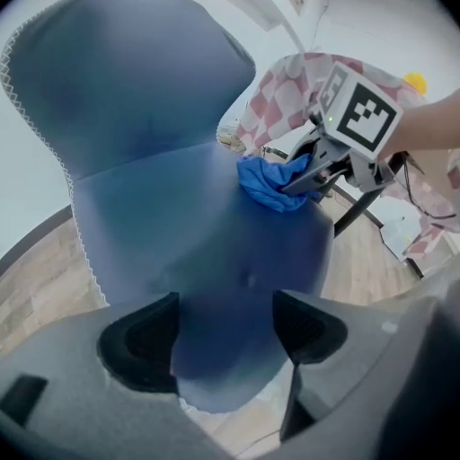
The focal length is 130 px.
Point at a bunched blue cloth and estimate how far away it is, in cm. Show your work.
Pixel: (269, 183)
Opposite edges: (277, 162), (280, 212)
Size in the image = √((280 - 277)² + (212 - 162)²) = 50 px
Real size ≈ 7.6 cm
Depth = focal length · real size / size in the image = 130 · 7.6 / 50 = 19.8 cm
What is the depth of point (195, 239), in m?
0.152
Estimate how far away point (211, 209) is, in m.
0.186
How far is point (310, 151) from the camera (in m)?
0.176
